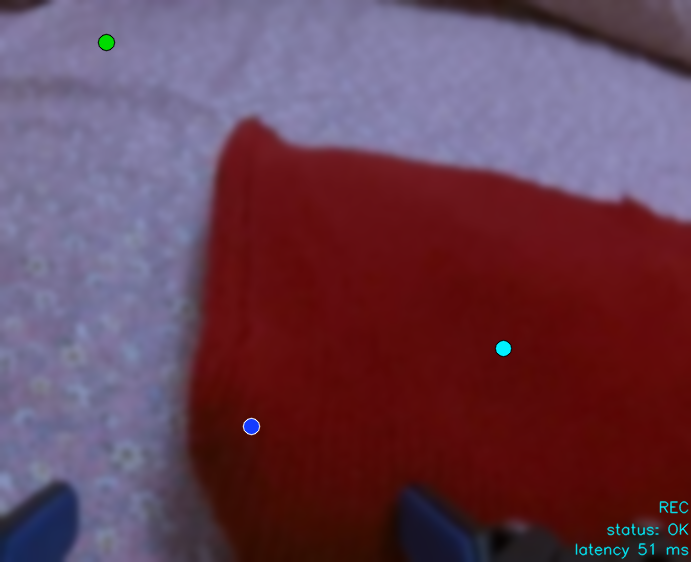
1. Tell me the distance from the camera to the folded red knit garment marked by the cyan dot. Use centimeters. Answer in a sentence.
From the lens, the folded red knit garment marked by the cyan dot is about 19.8 centimetres away.
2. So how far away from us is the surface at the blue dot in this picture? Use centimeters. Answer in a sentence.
The surface at the blue dot has a depth from the camera of 15.3 centimetres.
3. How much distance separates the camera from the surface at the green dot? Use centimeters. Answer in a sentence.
The surface at the green dot sits 42.3 centimetres from the camera.
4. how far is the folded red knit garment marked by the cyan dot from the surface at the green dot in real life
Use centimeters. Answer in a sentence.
The straight-line distance between the surface at the green dot and the folded red knit garment marked by the cyan dot is 39.2 centimetres.
